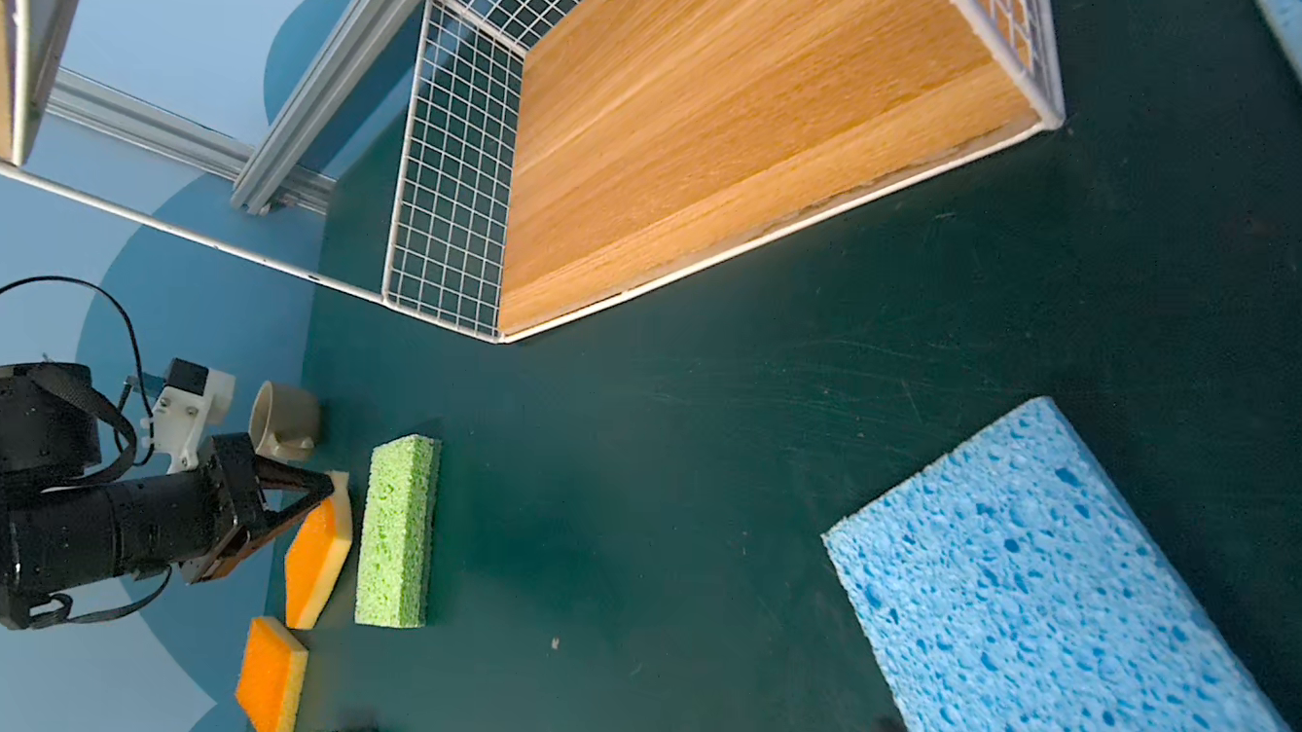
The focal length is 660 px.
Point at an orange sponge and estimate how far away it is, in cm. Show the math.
Position in the image: (317, 557)
Endpoints: (286, 625), (348, 486)
Apparent size = √((348 − 286)² + (625 − 486)²) = 152 px
True size ≈ 14.2 cm
Depth = focal length × true size ÷ apparent size = 660 × 14.2 ÷ 152 = 61.7 cm
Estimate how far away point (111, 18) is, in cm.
60.7
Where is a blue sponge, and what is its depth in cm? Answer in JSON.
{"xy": [1101, 678], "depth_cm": 15.3}
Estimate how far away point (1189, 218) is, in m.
0.169
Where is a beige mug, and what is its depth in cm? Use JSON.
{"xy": [282, 420], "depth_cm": 62.1}
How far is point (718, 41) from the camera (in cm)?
30.2
